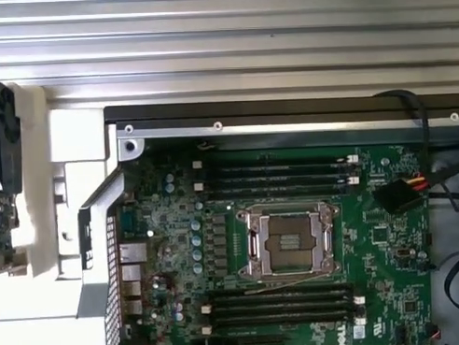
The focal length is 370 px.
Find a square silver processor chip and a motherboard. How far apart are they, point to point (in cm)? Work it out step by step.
Square silver processor chip: at (288, 236), depth ≈ 36.3 cm
Motherboard: at (268, 248), depth ≈ 36.2 cm
Offset across the image ≈ 2.4 cm
Depth offset = 36.3 − 36.2 = 0.1 cm
Distance = √(offset across the image² + depth offset²) = √(2.4² + 0.1²) = 2.4 cm
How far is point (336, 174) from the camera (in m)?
0.360
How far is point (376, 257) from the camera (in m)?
0.367
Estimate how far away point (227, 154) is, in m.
0.359
